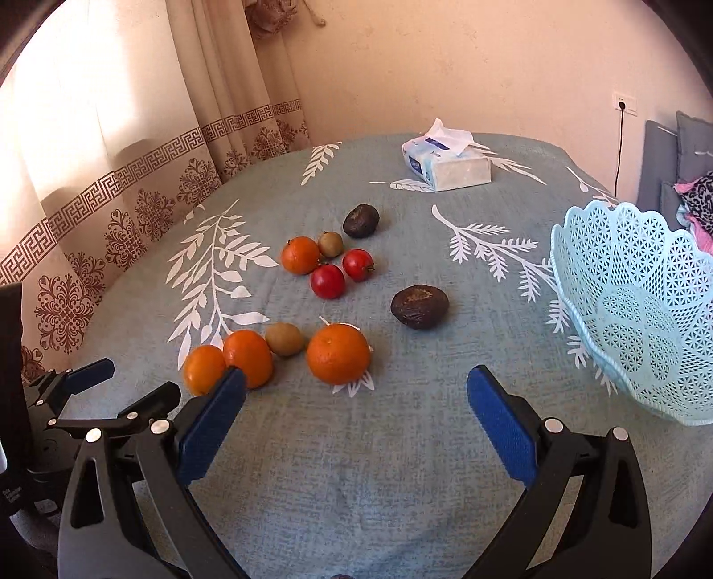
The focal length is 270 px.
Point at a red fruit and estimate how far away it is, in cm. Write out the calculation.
Location: (328, 284)
Opposite edges: (327, 264), (327, 299)
Apparent size = 299 - 264 = 35 px
Real size ≈ 2.9 cm
Distance = focal length * real size / apparent size = 270 * 2.9 / 35 = 22.4 cm
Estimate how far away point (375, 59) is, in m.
0.79
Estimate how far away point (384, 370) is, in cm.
17.5
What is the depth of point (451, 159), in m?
0.31
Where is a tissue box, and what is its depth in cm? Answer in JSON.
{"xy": [444, 169], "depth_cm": 31.6}
